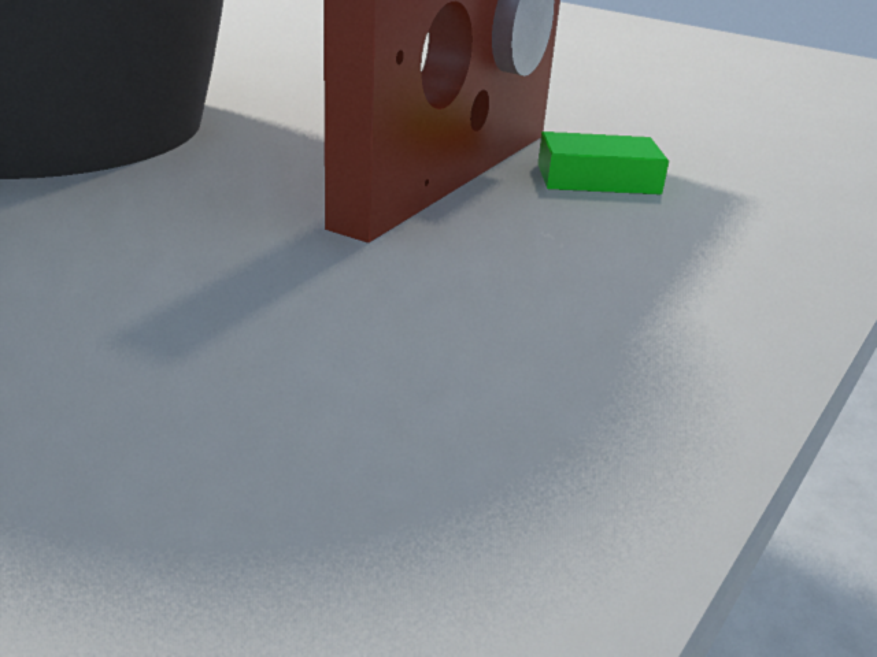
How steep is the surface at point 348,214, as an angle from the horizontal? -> Roughly 90 degrees
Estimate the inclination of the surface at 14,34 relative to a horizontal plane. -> Roughly 78 degrees
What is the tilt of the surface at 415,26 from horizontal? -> Roughly 90 degrees
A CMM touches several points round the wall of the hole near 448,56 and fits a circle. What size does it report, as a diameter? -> Roughly 0.048 metres
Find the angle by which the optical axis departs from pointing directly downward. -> Roughly 59 degrees
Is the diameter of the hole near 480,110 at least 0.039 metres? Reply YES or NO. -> NO
